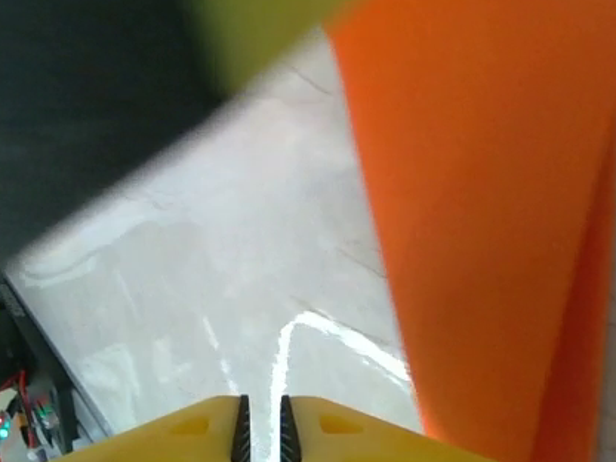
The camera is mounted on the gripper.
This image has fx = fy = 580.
**Question:** Find the distance between the paper at 499,175 and the camera.
(A) 1.9in
(B) 3.4in
**Answer:** (B) 3.4in

**Question:** Say the depth of the spot at 473,418.
(A) 4.1in
(B) 8.1in
**Answer:** (A) 4.1in

**Question:** Which of the two, the spot at 148,390 or the spot at 323,82, is further from the camera?
(A) the spot at 148,390
(B) the spot at 323,82
**Answer:** (A) the spot at 148,390

**Question:** Judging by depth only, is the spot at 521,12 nearer to the viewer than the spot at 199,271?
(A) Yes
(B) No
**Answer:** (A) Yes

